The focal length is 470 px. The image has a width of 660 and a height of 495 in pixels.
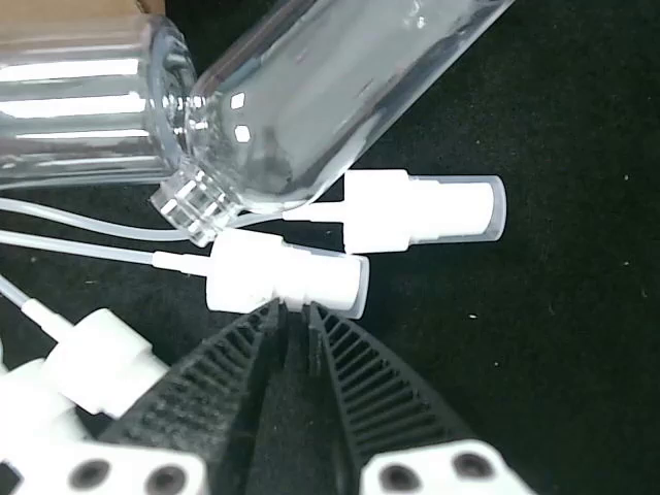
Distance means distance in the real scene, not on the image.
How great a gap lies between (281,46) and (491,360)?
0.336 feet

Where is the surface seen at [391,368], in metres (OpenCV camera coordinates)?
(0.015, 0.028, 0.101)

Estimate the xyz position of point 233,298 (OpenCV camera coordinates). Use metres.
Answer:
(-0.025, 0.016, 0.131)

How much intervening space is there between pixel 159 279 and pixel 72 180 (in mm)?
37

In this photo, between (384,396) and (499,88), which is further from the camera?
(499,88)

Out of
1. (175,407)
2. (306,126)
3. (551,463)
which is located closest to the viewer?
(175,407)

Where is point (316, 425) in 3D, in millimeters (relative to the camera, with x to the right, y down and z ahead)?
(-2, 54, 137)

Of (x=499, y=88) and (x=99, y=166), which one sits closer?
(x=99, y=166)

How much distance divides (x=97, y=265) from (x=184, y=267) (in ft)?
0.094

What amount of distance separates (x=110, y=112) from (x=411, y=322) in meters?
0.096

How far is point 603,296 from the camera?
0.134 metres

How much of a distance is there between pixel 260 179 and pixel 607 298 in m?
0.104

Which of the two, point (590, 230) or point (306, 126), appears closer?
point (306, 126)

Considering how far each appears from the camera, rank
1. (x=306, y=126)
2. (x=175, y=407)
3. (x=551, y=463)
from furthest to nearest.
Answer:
(x=551, y=463)
(x=306, y=126)
(x=175, y=407)

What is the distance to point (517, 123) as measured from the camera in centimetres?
13.9

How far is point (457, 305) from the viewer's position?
137 mm

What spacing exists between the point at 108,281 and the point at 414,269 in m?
0.092

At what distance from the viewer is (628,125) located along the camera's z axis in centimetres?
13.7

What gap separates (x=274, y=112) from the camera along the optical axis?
111 millimetres

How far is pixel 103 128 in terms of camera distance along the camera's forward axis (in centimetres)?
10.9

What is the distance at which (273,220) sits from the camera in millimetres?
142

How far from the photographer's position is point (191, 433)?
85 millimetres

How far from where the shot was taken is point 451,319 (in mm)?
136
